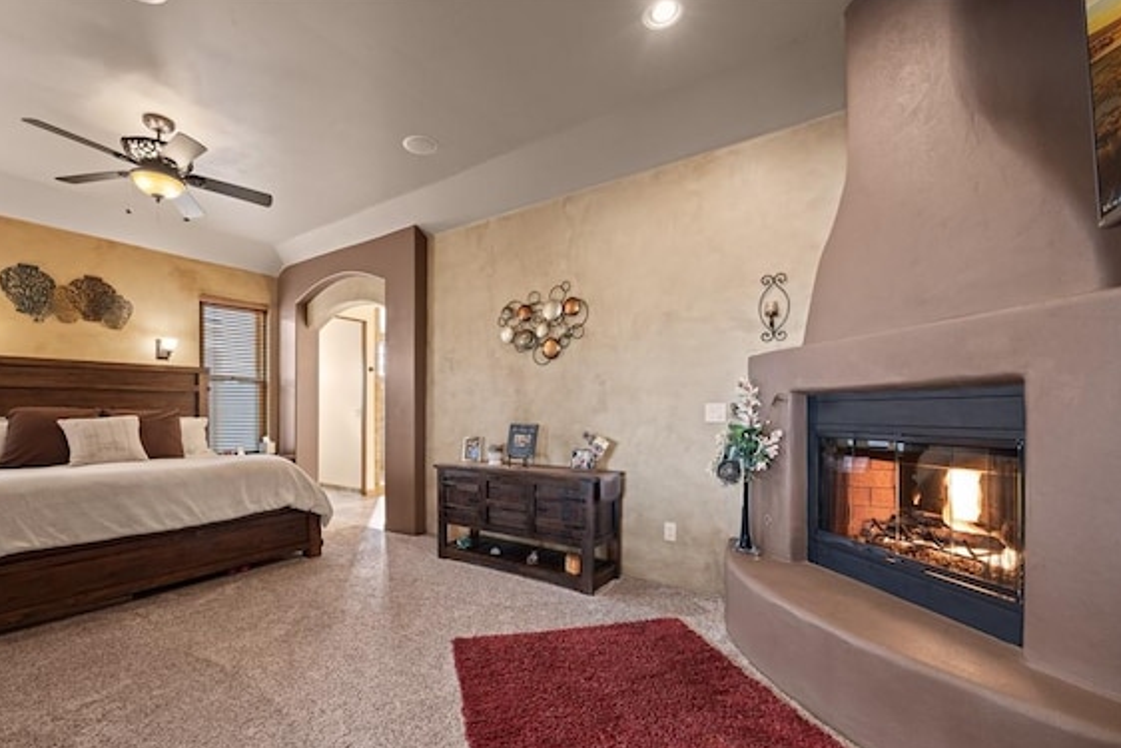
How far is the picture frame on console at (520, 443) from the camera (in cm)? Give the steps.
Endpoints: (523, 423), (523, 464)
Real size ≈ 33.6 cm
Apparent size = 464 - 423 = 41 px
Focal length ≈ 490 px
Depth = focal length * real size / apparent size = 490 * 33.6 / 41 = 401.6 cm
